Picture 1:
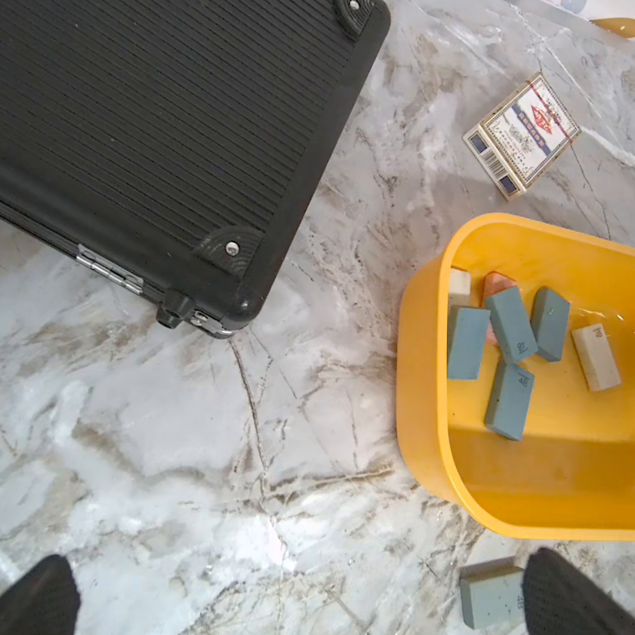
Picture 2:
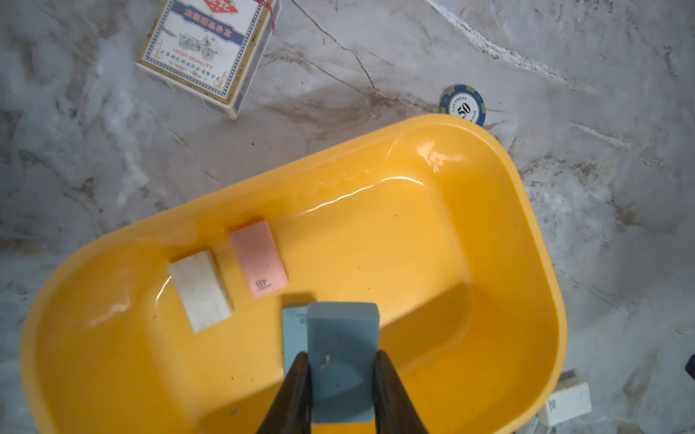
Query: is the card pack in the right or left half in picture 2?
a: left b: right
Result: a
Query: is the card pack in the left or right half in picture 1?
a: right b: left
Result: a
